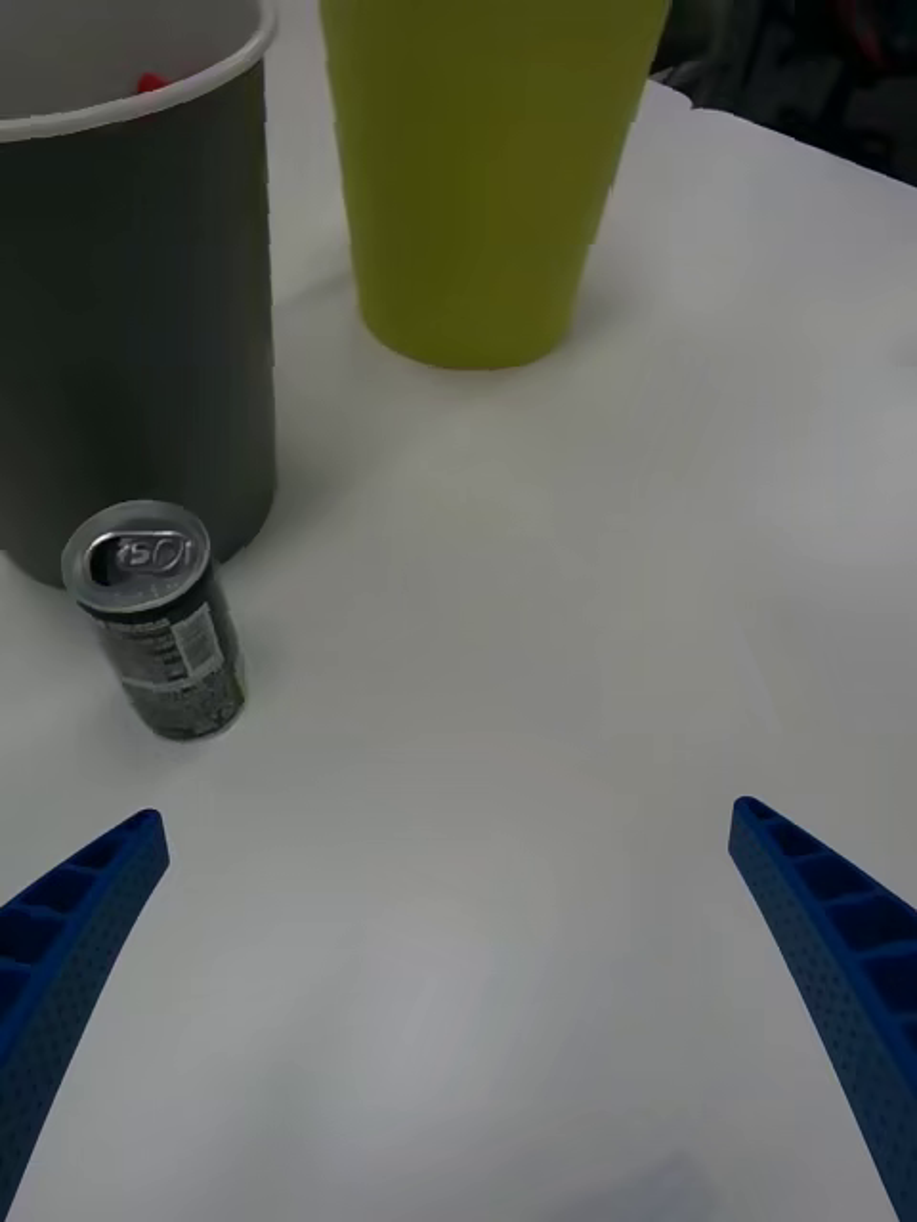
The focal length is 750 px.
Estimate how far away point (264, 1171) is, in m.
0.257
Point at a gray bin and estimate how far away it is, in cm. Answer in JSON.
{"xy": [134, 325], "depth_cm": 27.0}
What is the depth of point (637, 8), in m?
0.353
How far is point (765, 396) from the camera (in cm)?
52.4
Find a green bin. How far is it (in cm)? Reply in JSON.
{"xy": [488, 172], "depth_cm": 40.3}
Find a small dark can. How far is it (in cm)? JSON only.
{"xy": [155, 619], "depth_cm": 27.0}
